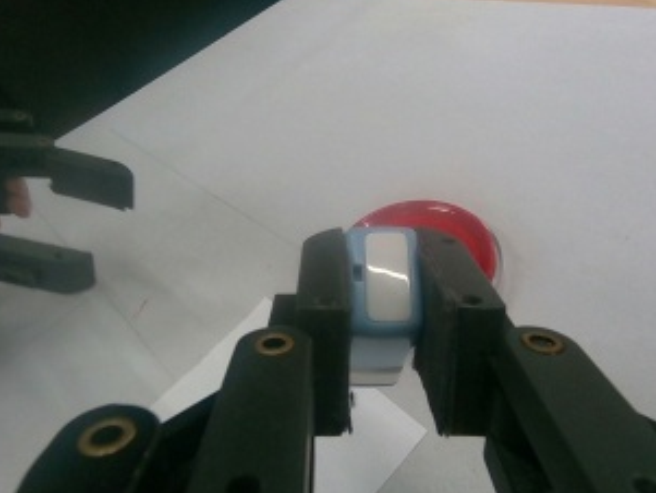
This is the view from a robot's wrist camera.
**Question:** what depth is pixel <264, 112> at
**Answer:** 0.383 m

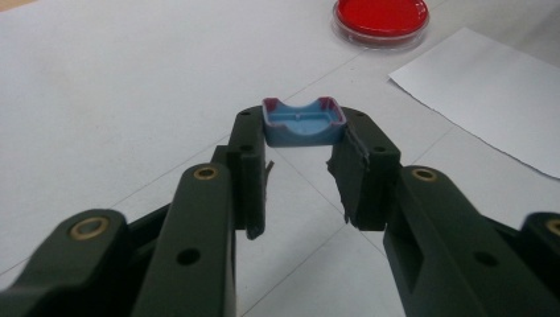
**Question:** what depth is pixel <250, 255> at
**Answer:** 0.142 m

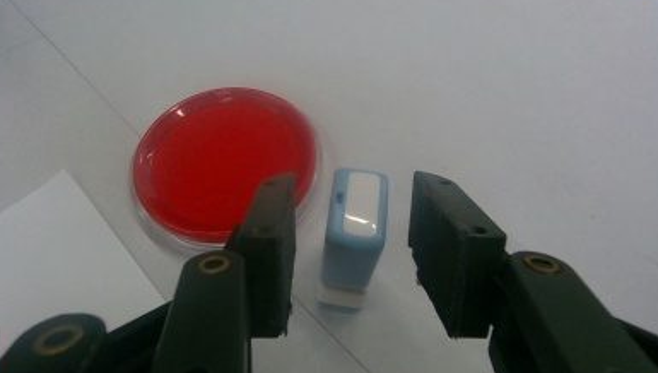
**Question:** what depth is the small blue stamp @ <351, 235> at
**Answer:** 0.090 m

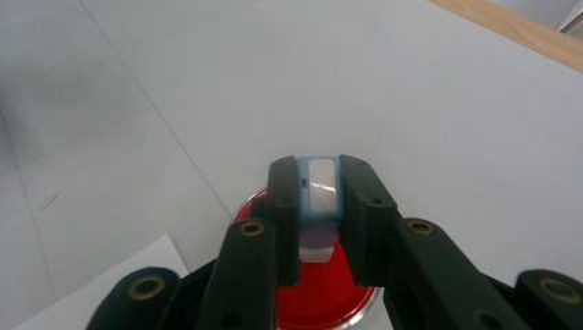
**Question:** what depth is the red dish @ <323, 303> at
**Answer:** 0.133 m

